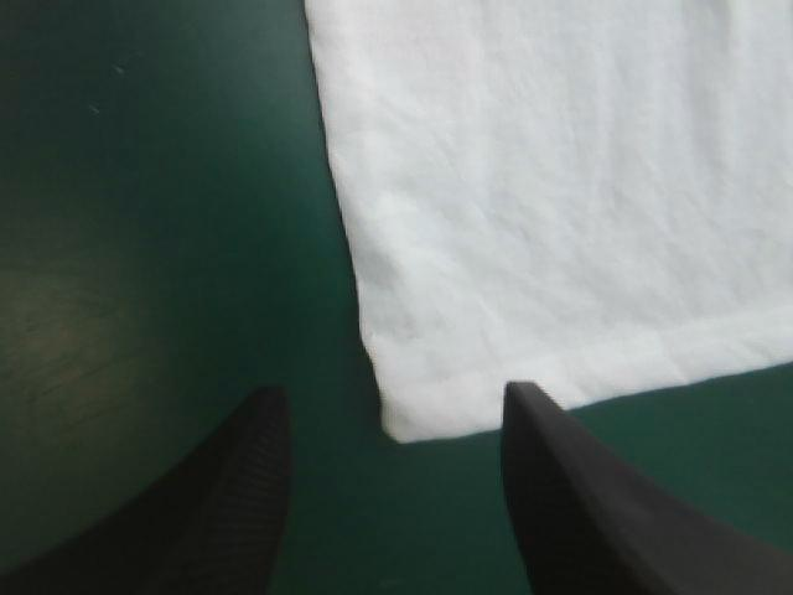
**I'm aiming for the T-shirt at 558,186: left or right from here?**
right

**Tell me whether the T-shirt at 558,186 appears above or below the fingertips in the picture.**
above

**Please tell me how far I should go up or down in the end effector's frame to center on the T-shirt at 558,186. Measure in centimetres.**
up 2.7

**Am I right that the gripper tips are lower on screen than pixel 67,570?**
no

